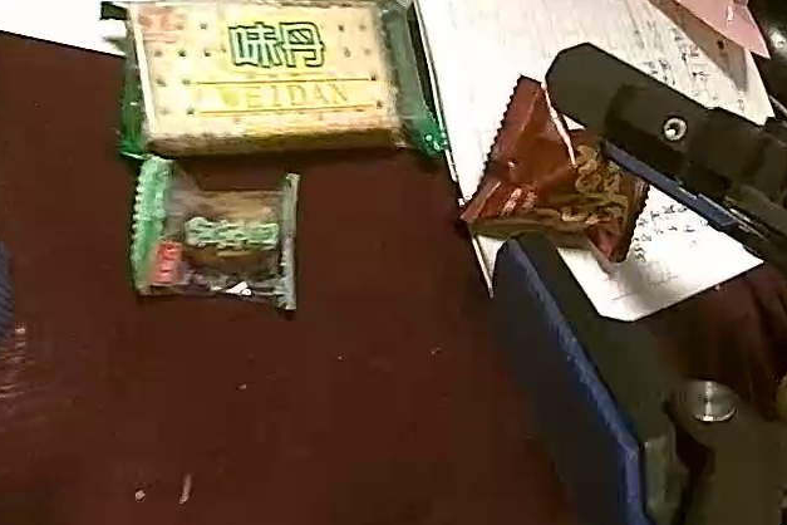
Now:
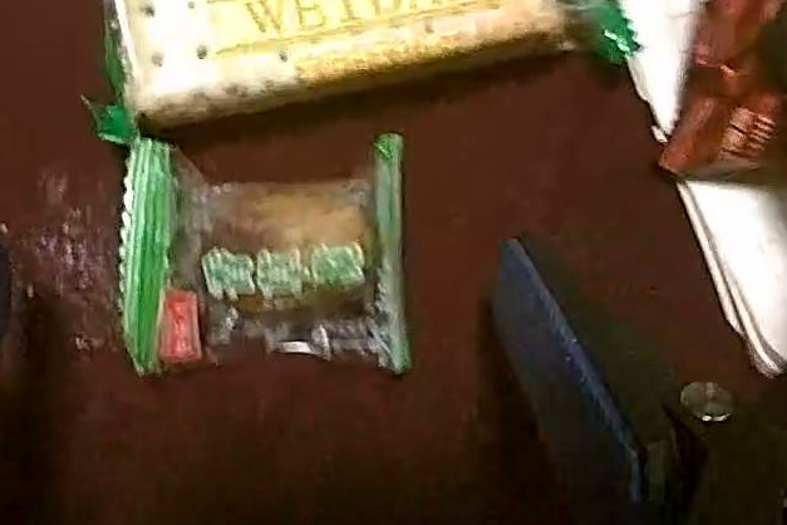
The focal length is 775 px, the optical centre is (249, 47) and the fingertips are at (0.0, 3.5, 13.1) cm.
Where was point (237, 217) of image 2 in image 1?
[208, 201]
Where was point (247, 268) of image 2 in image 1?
[213, 228]
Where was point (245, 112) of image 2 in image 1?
[208, 153]
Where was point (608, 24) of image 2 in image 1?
[429, 131]
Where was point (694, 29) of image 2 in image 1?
[492, 138]
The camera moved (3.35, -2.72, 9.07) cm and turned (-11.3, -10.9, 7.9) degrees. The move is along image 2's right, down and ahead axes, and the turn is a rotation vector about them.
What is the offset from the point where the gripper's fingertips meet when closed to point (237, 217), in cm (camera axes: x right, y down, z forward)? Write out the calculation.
Match in image 1: (208, 201)
Lens distortion: small
With the camera's turn undone = (208, 201) rotated by (11.3, 10.9, -7.9) degrees = (366, 41)
Disparity in y = 41 - 217 = -176 px
Pixels from centre = 41 - 47 = -6 px
Depth = (focal length * move down - pixels from centre * move ahead) / disparity = (775 * (-2.72) - (-6) * 9.07) / (-176) = (-2108 - (-54.42)) / (-176) = -2053.58 / (-176) = 11.7 cm
Right of the camera = (x - centre x) * depth / focal length = (237 - 249) * 11.7 / 775 = -0.2 cm
Down from the camera = (y - centre y) * depth / focal length = (217 - 47) * 11.7 / 775 = 2.6 cm
From the fingertips = (right, down, depth) - fingertips = (-0.2, 2.6, 11.7) - (0.0, 3.5, 13.1) = (-0.2, -0.9, -1.4) cm
Is that point where the fingertips would close? maybe
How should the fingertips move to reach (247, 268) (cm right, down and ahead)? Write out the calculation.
Match in image 1: (213, 228)
Lens distortion: small
With the camera's turn undone = (213, 228) rotated by (11.3, 10.9, -7.9) degrees = (375, 66)
Disparity in y = 66 - 268 = -202 px
Pixels from centre = 66 - 47 = 19 px
Depth = (focal length * move down - pixels from centre * move ahead) / disparity = (775 * (-2.72) - 19 * 9.07) / (-202) = (-2108 - 172.33) / (-202) = -2280.33 / (-202) = 11.3 cm
Right of the camera = (x - centre x) * depth / focal length = (247 - 249) * 11.3 / 775 = 0.0 cm
Down from the camera = (y - centre y) * depth / focal length = (268 - 47) * 11.3 / 775 = 3.2 cm
From the fingertips = (right, down, depth) - fingertips = (0.0, 3.2, 11.3) - (0.0, 3.5, 13.1) = (0.0, -0.3, -1.8) cm
Is that point where the fingertips would close? yes
